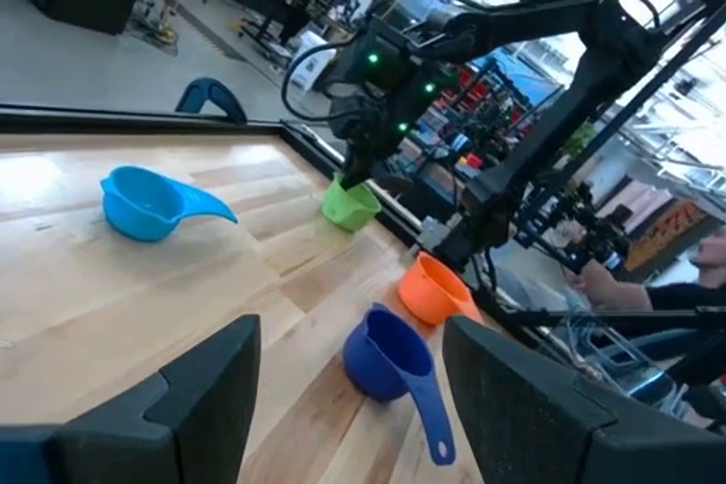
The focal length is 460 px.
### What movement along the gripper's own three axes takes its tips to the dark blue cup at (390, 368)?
right by 0.049 m, then down by 0.156 m, then forward by 0.222 m

